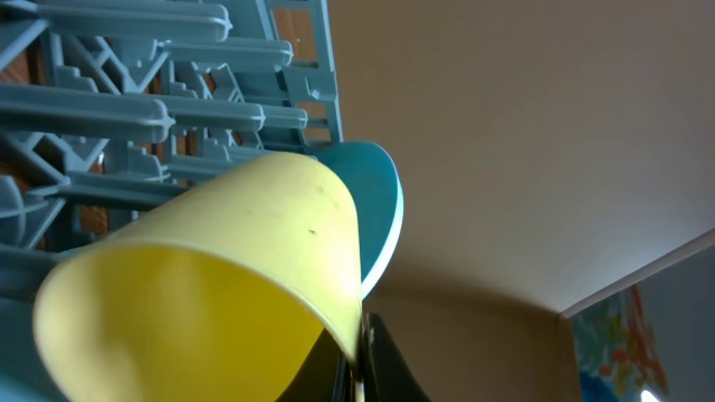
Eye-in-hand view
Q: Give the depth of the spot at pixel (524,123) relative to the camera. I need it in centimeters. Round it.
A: 54
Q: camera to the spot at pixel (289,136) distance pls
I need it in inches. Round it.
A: 14
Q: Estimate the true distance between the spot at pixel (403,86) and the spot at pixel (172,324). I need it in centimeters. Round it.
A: 48
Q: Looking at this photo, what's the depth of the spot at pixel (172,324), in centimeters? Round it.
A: 11
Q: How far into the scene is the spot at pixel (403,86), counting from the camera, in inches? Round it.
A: 21
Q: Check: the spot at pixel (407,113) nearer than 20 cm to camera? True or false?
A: False
